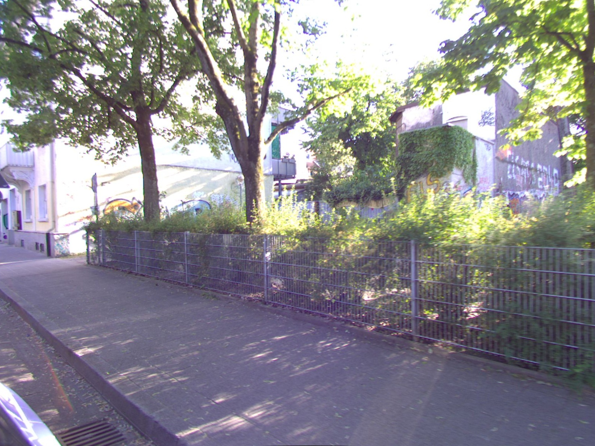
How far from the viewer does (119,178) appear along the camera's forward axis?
16.6 m

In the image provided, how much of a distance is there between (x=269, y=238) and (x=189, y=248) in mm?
2520

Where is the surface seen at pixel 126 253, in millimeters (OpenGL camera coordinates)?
(-4547, -792, -10097)

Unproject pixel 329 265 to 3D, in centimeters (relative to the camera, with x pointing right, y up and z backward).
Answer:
(46, -58, -522)

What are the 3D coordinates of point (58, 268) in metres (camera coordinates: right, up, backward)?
(-7.33, -1.37, -11.68)

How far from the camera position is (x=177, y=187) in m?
18.5

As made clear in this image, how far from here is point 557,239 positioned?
3264 millimetres

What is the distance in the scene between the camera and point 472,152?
16.2 metres

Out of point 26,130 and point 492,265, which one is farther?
point 26,130

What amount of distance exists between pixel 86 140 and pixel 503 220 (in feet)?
42.4

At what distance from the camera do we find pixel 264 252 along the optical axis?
6216 millimetres

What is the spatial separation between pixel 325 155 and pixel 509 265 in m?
21.6

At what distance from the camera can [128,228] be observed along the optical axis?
9.62 metres

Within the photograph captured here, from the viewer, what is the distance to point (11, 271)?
12167 millimetres

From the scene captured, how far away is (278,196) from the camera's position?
21.3ft

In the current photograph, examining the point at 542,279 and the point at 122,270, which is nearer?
the point at 542,279

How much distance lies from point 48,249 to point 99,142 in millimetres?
5154

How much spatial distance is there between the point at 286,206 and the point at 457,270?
9.56 feet

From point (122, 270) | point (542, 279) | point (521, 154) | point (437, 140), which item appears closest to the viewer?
point (542, 279)

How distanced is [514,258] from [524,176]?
72.2ft

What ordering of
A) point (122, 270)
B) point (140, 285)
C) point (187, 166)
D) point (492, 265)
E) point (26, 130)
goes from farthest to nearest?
1. point (187, 166)
2. point (26, 130)
3. point (122, 270)
4. point (140, 285)
5. point (492, 265)

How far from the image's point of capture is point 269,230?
5796 millimetres

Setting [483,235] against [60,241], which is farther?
[60,241]
